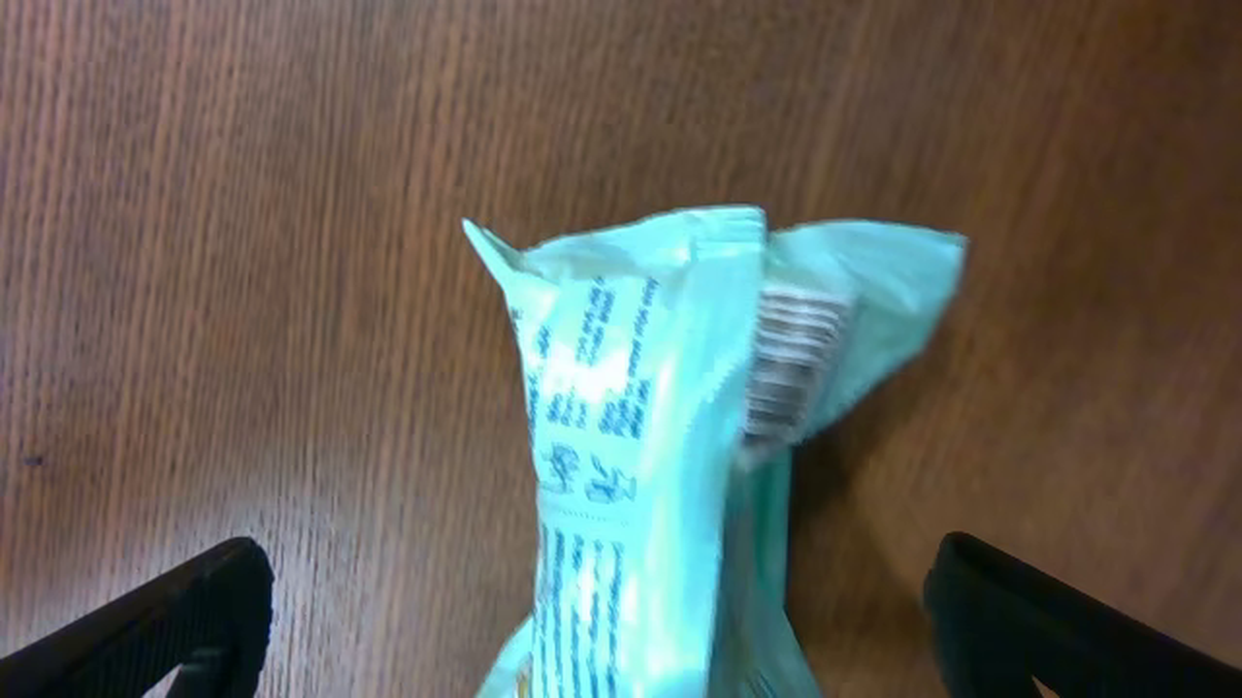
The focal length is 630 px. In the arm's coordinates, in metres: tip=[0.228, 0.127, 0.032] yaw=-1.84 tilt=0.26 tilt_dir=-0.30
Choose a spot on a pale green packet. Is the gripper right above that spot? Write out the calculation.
Pale green packet: pixel (635, 297)
Where the gripper would land: (615, 573)
Error right in the picture ≈ 0.002 m
Error up in the picture ≈ 0.040 m
Picture right, in the arm's axes = (cos(yaw), sin(yaw)) = (cos(-1.84), sin(-1.84)) = (-0.266, -0.964)
Picture up, in the arm's axes = (-sin(yaw), cos(yaw)) = (0.964, -0.266)
Move = error right × picture right + error up × picture up = 0.002 × (-0.266, -0.964) + 0.040 × (0.964, -0.266) = (0.038, -0.013) m
New position = tip + move = (0.228, 0.127) + (0.038, -0.013) = (0.266, 0.114) m
Length of the move = √(0.038² + (-0.013)²) = 0.040 m
Lined up (within 0.02 m)? 0.040 ≥ 0.02, so no
